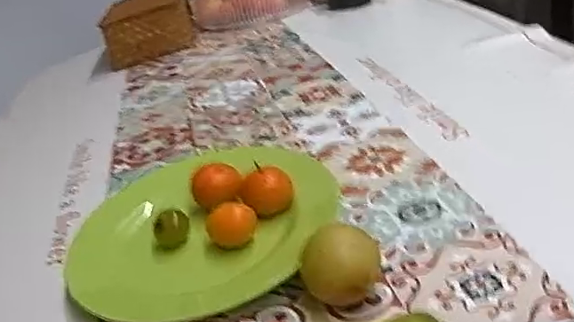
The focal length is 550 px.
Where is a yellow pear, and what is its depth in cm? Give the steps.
Location: (340, 264)
Edges: (325, 306), (356, 227)
Size in pixels = √((356 − 325)² + (306 − 227)²) = 85 px
Physical size ≈ 4.9 cm
Depth = focal length × physical size ÷ size in pixels = 550 × 4.9 ÷ 85 = 31.7 cm
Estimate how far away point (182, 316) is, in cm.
32.0
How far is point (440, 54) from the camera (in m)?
0.677
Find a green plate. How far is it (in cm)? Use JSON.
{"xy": [139, 279], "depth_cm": 38.1}
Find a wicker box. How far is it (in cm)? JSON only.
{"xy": [147, 31], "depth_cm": 87.8}
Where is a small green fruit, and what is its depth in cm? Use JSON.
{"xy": [171, 226], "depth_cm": 39.5}
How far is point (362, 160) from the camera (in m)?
0.482
